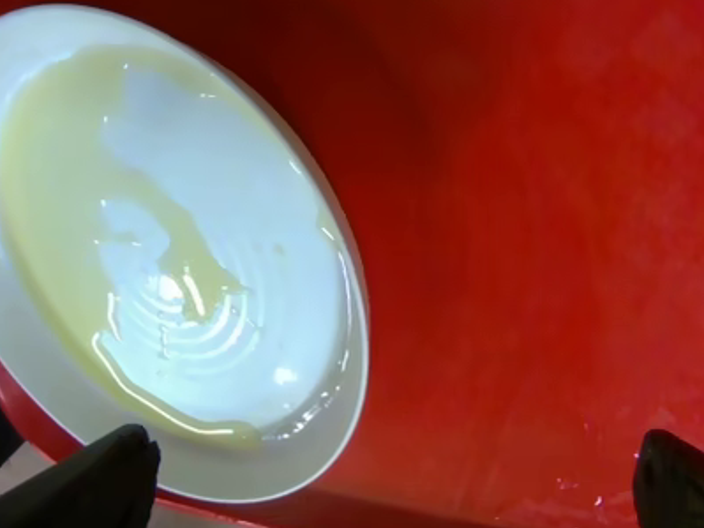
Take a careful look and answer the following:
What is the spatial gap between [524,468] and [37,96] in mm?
214

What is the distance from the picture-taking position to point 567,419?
0.583 feet

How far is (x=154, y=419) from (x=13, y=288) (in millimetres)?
82

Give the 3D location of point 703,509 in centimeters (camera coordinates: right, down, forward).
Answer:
(4.6, 3.2, 7.2)

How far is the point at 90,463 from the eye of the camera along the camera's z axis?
0.264 ft

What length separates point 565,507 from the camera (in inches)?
7.55

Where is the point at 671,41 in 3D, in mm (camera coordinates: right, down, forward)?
(74, -51, 125)

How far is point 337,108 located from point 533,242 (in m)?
0.069

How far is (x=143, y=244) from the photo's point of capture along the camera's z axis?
0.721 feet

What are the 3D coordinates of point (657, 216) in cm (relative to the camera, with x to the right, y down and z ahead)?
(7.9, -1.2, 14.1)

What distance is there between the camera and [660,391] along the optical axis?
161 millimetres

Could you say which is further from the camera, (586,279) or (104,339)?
(104,339)

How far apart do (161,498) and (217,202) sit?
149 mm

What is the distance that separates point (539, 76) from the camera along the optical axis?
140 millimetres

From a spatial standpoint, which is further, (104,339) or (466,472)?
(104,339)

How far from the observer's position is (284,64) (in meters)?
0.169

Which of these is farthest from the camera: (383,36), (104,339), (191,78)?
(104,339)

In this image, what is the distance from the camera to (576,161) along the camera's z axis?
14.5 cm

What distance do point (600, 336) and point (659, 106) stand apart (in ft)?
0.217

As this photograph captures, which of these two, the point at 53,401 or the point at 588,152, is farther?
the point at 53,401

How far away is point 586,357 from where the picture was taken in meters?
0.166

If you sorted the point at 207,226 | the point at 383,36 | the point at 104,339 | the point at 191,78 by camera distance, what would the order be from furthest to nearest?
the point at 104,339
the point at 207,226
the point at 191,78
the point at 383,36

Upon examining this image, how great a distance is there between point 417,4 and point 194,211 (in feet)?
0.339
